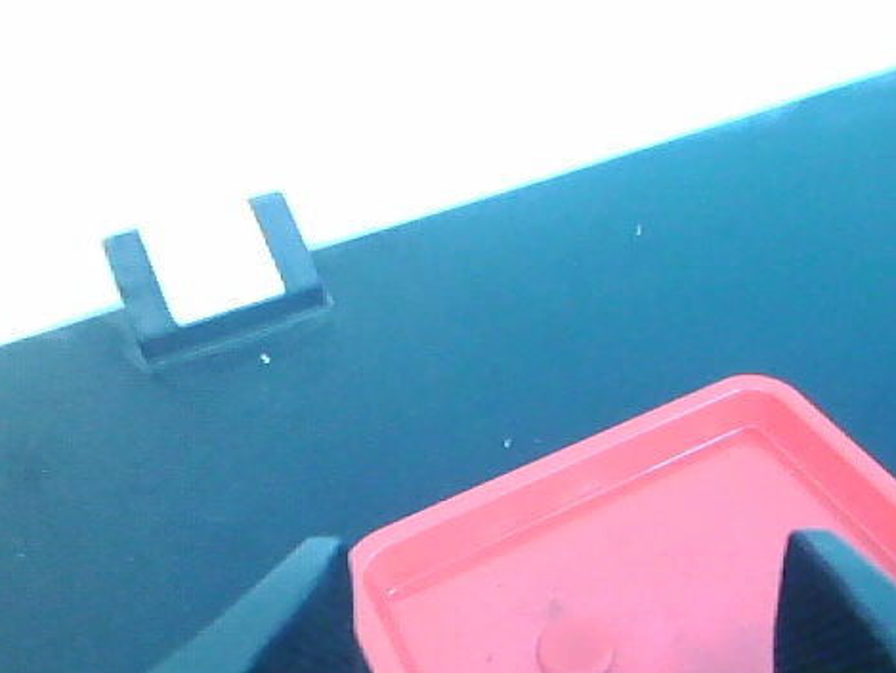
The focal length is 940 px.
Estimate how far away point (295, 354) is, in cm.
73.5
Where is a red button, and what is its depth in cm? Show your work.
Location: (574, 647)
Endpoints: (537, 656), (612, 656)
Span in pixels = 612 - 537 = 75 px
Physical span ≈ 3.5 cm
Distance = focal length · physical span / span in pixels = 940 · 3.5 / 75 = 43.9 cm
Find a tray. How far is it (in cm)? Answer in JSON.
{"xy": [650, 528], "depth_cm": 59.2}
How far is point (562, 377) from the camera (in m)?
0.70
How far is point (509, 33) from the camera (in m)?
0.81
